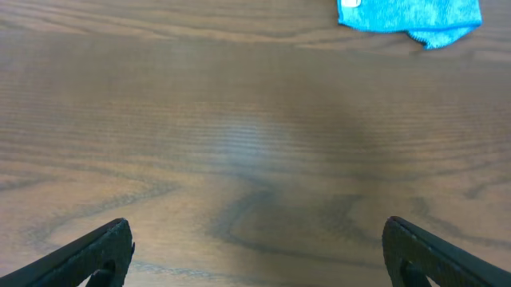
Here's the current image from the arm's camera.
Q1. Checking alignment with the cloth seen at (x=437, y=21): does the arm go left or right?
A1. Right.

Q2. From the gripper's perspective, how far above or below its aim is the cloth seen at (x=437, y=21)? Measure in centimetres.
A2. 7.6 centimetres up.

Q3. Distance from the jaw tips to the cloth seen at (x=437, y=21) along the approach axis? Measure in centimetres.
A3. 28.7 centimetres.

